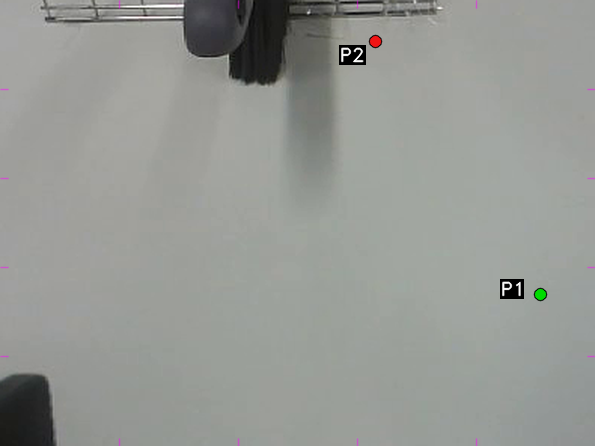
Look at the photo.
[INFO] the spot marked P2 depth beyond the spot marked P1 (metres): 0.13
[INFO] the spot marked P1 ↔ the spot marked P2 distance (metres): 0.19
